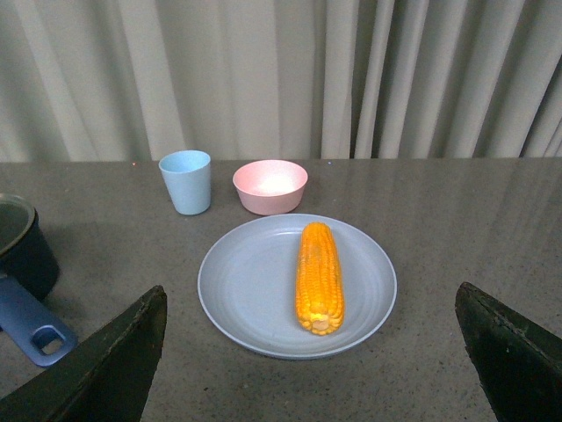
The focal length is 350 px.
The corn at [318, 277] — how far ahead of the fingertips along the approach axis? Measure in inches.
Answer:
8.1 inches
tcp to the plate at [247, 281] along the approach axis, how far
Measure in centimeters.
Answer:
24.6 centimeters
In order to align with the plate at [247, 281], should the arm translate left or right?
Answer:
Left
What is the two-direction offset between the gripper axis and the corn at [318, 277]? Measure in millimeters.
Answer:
Right: 30 millimeters; down: 168 millimeters
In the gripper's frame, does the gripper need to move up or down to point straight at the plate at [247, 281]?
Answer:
Down
